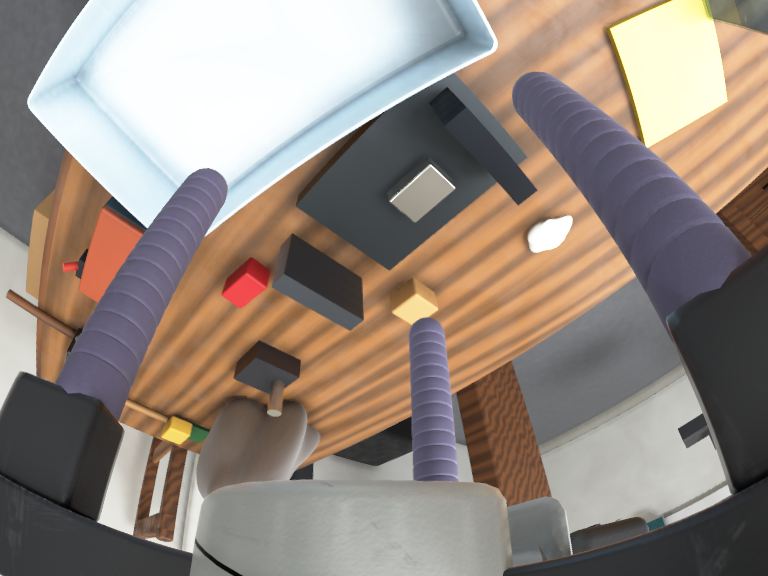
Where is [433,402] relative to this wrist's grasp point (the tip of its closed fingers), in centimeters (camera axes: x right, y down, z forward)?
(1.8, 7.4, 0.5)

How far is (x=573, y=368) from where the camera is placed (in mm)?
2048

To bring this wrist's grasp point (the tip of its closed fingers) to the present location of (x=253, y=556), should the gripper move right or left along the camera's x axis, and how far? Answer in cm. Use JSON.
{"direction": "left", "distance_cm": 1.6}

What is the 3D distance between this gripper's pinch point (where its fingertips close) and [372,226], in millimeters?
220

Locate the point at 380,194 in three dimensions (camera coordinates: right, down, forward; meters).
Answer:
(-0.003, -0.084, 0.332)

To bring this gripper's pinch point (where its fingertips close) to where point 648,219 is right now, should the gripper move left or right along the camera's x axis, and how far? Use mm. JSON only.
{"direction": "right", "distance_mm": 37}

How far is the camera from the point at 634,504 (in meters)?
2.017

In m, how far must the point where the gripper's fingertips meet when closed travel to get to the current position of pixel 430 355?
0.064

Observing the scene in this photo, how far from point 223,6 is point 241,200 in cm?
16.2

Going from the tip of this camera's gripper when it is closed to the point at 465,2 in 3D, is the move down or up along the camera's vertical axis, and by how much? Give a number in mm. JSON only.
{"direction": "up", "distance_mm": 156}

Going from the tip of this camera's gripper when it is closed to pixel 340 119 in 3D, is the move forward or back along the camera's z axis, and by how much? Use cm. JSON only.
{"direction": "forward", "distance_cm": 12.7}

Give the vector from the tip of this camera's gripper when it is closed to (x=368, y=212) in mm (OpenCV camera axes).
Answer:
(-15, -40, 206)

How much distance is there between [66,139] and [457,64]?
0.303 metres

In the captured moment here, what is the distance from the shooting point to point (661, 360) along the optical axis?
215.4 cm

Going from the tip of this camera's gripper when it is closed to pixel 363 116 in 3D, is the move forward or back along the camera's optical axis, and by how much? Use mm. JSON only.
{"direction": "forward", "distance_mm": 99}

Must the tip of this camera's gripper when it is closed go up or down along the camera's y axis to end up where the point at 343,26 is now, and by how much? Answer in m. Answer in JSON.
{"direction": "up", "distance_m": 0.173}

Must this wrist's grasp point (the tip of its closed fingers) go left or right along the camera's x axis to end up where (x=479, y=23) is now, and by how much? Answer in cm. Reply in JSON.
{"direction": "right", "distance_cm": 6.1}

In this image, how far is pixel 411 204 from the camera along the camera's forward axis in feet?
1.052

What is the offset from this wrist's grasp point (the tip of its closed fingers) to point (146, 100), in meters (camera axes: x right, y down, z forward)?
(-0.212, -0.137, 0.123)

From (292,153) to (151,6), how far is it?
185mm
